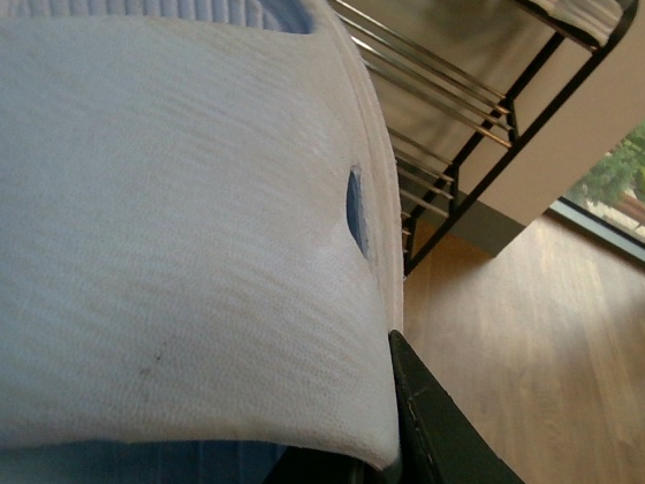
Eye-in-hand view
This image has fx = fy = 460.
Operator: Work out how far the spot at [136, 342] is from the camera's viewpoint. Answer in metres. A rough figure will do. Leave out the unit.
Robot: 0.06
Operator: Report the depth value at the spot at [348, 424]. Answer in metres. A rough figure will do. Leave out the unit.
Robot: 0.06
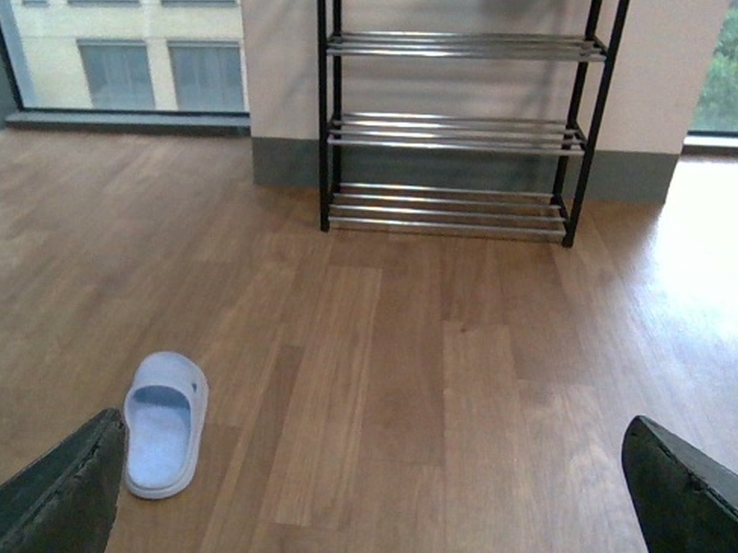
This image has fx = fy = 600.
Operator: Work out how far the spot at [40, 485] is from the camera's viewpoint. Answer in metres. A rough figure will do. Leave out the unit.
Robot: 0.07
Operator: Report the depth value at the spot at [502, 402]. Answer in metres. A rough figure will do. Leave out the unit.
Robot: 0.84
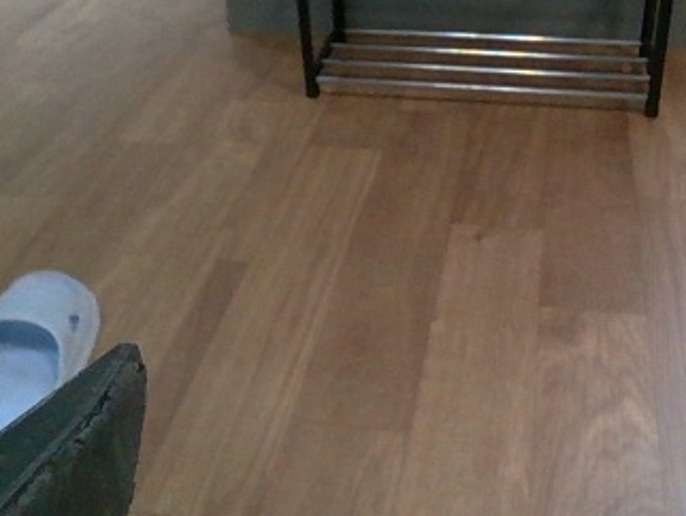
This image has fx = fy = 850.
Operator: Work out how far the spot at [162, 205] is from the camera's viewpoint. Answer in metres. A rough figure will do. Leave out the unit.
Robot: 1.06
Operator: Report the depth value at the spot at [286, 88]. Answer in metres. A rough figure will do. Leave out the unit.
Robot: 1.32
